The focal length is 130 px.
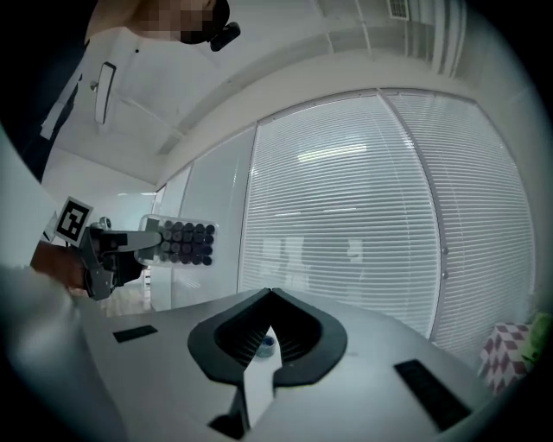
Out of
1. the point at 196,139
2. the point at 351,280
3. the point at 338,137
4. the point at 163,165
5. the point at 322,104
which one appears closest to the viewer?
the point at 351,280

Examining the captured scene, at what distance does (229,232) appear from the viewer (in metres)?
0.871

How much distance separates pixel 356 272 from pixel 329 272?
118mm

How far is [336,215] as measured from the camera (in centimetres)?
59.0

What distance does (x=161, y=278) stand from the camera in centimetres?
130.9

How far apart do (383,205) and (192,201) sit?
1.567 meters

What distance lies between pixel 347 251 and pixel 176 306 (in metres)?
1.648

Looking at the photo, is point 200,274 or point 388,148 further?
point 200,274

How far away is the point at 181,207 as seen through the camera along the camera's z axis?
4.393ft

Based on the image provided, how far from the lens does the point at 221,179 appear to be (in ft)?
3.480

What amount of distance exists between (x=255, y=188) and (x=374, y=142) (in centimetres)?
78.1

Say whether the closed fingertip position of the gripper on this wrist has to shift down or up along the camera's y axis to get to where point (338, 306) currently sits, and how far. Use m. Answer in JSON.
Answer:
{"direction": "down", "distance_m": 0.314}

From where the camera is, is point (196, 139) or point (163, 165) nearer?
point (196, 139)

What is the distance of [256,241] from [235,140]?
1.025m

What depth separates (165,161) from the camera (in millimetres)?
2443

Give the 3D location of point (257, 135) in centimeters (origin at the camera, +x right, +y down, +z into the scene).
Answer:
(-16.2, -74.0, 99.2)

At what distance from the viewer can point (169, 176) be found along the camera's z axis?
1.869 m

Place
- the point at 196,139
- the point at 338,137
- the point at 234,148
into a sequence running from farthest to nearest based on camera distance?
1. the point at 196,139
2. the point at 234,148
3. the point at 338,137

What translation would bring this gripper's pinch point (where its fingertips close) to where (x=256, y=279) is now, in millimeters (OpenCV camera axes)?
(-111, 276, 594)

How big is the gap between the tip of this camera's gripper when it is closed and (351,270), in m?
0.544

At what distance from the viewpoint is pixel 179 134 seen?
79.00 inches

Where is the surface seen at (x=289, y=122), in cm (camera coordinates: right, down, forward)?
(9.5, -77.5, 87.2)

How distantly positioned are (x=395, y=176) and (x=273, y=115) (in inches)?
41.26

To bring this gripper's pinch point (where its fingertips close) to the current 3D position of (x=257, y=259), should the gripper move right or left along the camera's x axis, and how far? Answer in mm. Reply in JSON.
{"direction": "left", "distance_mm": 102}

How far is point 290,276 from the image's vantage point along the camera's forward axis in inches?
24.39

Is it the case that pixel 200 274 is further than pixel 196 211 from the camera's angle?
No

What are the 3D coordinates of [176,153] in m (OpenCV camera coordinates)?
(-1.984, -1.353, 2.037)
